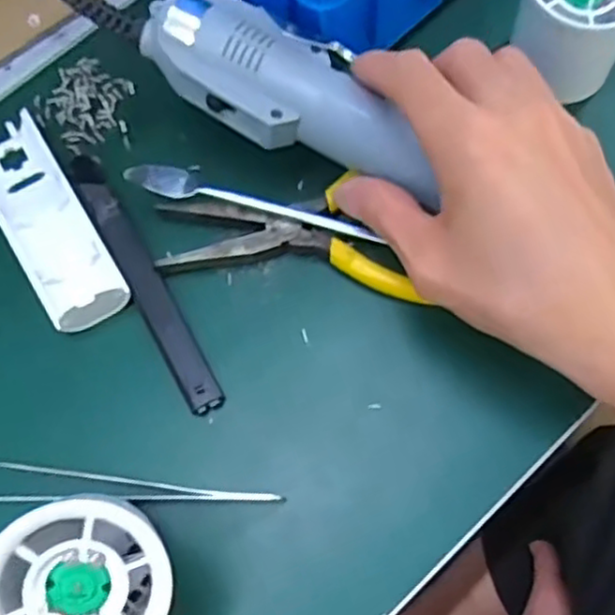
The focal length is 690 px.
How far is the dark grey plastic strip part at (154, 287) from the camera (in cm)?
30.2
